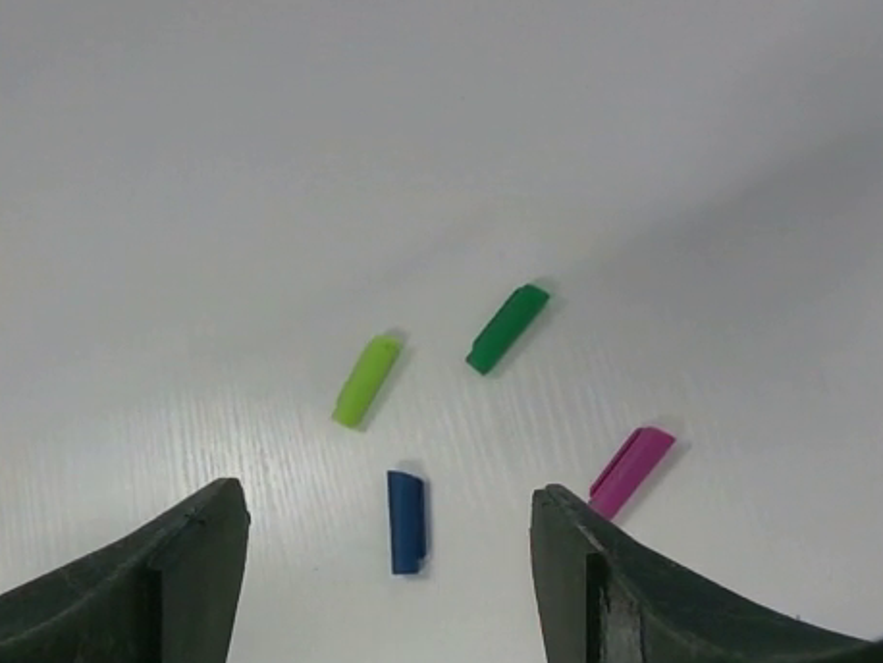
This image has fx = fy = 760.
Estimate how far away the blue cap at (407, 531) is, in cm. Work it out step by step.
Real size ~ 4.0 cm
Endpoints: (405, 472), (410, 572)
Size in the image = sqrt((410 - 405)**2 + (572 - 472)**2) = 100 px
Depth = focal length * real size / size in the image = 760 * 4.0 / 100 = 30.4 cm
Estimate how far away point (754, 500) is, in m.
0.272
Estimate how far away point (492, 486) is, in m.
0.303
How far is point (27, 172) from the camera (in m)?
0.420
